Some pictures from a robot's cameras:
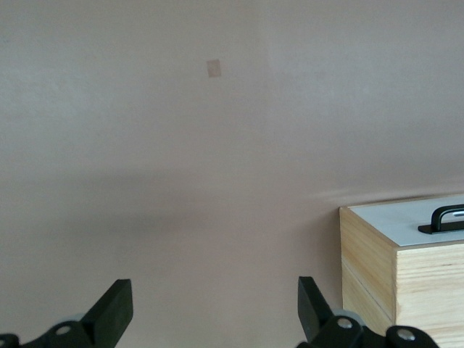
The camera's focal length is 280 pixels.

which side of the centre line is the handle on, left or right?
right

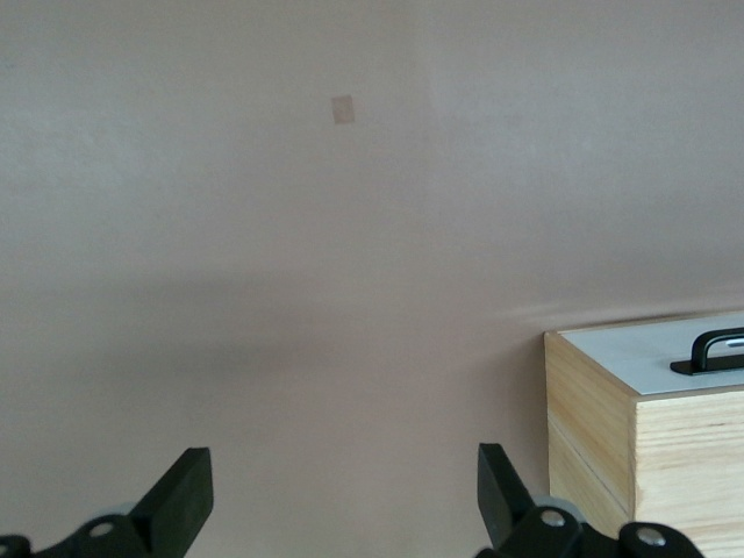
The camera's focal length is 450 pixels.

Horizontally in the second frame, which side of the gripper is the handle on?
right

